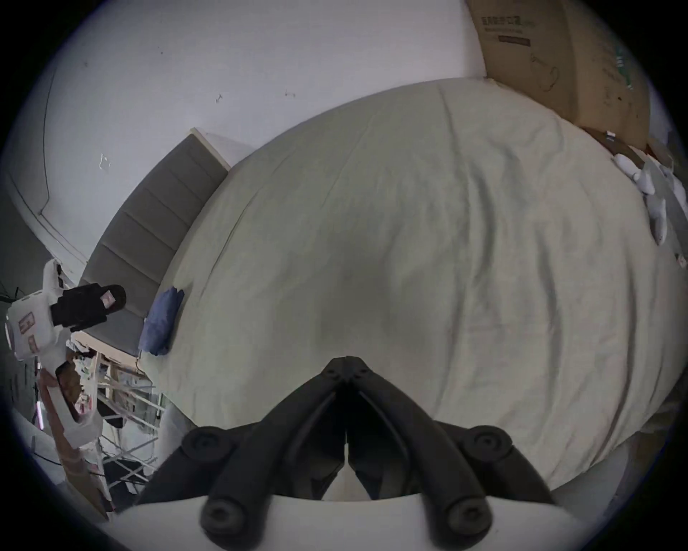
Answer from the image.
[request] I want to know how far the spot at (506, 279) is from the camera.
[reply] approx. 15.7 centimetres
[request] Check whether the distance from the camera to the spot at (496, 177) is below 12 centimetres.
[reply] no
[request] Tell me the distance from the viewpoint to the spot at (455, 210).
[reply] approx. 21.7 centimetres
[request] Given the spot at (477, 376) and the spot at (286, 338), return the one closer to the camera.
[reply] the spot at (477, 376)
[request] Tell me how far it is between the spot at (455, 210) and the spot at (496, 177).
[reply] approx. 9.5 centimetres
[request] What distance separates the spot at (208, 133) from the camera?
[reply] approx. 83.0 centimetres
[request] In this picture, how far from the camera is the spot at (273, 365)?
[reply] approx. 22.2 centimetres
